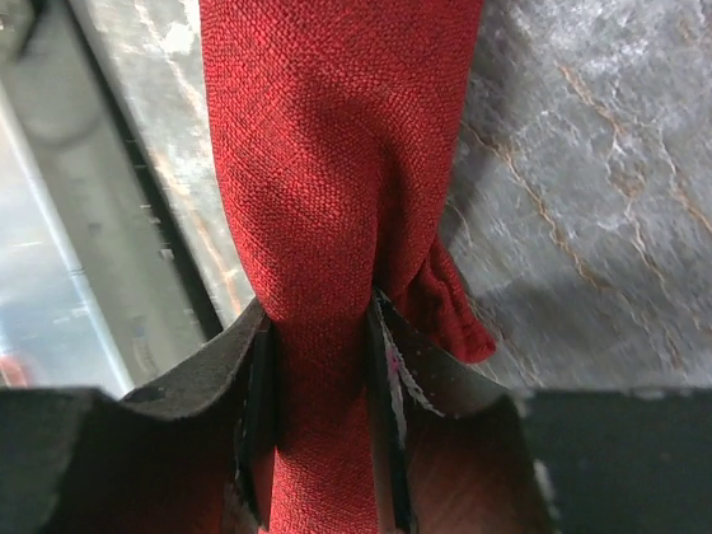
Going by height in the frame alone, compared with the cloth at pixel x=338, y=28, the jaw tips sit lower.
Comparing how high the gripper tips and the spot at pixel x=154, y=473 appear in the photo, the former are higher.
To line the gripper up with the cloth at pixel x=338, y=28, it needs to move 0.4 cm to the right.
